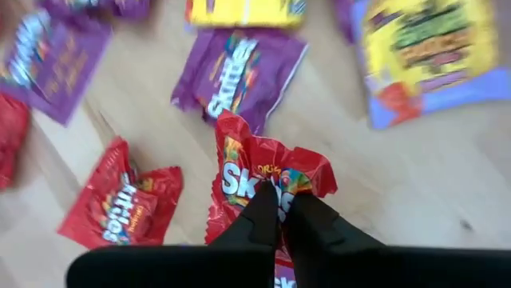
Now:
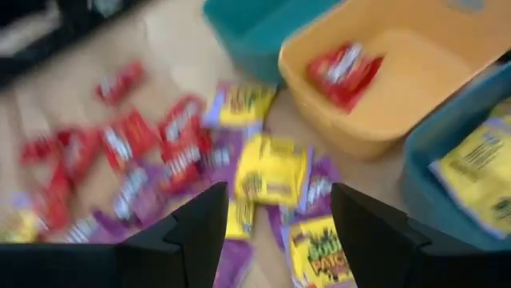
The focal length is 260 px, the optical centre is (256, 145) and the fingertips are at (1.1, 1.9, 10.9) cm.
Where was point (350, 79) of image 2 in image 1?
out of view
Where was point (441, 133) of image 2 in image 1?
out of view
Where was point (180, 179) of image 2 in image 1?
out of view
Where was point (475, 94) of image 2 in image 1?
out of view
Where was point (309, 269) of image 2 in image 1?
[392, 62]
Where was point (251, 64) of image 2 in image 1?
out of view
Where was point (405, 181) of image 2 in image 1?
out of view
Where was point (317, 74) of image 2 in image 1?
out of view
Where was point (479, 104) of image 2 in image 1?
out of view
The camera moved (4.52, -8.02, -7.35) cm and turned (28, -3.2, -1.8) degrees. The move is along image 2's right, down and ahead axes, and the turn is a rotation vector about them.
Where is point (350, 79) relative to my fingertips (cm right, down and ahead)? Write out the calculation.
Same point in image 1: out of view, so can't triangulate
Depth by eye ≈ 29.5 cm
Right of the camera = (x - centre x) * depth / focal length = (350 - 256) * 29.5 / 260 = 10.7 cm
Down from the camera = (y - centre y) * depth / focal length = (79 - 145) * 29.5 / 260 = -7.5 cm
From the fingertips = (right, down, depth) - fingertips = (10.7, -7.5, 29.5) - (1.1, 1.9, 10.9) = (9.6, -9.4, 18.6) cm
Would the fingertips close on that exact spot? no
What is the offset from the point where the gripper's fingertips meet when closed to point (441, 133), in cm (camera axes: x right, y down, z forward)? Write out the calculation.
Same point in image 1: out of view, so can't triangulate
Depth by eye ≈ 23.4 cm
Right of the camera ≈ 17.0 cm
Down from the camera ≈ -1.1 cm
From the fingertips = (right, down, depth) - fingertips = (17.0, -1.1, 23.4) - (1.1, 1.9, 10.9) = (15.9, -3.0, 12.5) cm
Would the fingertips close on that exact spot? no
